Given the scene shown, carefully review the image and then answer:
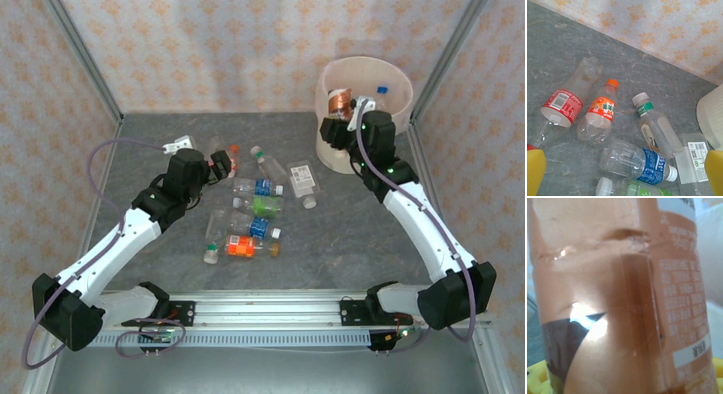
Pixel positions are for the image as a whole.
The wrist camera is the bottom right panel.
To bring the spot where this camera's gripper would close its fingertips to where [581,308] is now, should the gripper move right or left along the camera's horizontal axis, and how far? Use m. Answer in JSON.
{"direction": "left", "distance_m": 0.022}

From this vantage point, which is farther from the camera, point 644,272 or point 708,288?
point 708,288

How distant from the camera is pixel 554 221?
0.188 feet

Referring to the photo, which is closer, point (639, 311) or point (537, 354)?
point (639, 311)

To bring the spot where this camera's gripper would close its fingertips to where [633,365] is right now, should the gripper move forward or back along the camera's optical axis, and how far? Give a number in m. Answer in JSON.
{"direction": "back", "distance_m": 0.042}

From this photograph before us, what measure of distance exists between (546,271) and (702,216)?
293 mm

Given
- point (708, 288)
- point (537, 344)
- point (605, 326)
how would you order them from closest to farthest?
point (605, 326) < point (708, 288) < point (537, 344)

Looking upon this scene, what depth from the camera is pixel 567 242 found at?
57 millimetres

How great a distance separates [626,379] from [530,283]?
2.718ft

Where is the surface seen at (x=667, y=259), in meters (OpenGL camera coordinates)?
(0.016, 0.014, -0.060)

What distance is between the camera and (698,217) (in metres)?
0.265

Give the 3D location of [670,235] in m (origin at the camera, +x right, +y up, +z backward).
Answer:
(0.018, 0.024, -0.062)

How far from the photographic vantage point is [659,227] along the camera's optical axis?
2.35 inches

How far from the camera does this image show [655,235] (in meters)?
0.059

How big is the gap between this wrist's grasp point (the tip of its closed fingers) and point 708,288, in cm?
31.7

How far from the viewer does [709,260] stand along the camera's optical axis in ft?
1.018

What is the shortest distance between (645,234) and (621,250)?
0.036 feet

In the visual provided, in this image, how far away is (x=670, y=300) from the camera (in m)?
0.058

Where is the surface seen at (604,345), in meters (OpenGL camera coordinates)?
(-0.007, -0.016, -0.052)

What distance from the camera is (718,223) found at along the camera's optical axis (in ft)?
0.907

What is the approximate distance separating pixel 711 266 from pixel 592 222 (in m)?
0.328

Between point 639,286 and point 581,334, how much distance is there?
25 millimetres

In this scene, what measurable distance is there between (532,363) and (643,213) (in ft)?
2.233

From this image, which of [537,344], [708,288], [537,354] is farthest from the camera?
[537,344]

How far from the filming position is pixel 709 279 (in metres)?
0.335

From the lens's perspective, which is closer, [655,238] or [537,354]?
[655,238]

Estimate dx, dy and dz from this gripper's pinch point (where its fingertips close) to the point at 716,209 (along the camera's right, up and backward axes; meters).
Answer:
(0.153, 0.186, -0.171)
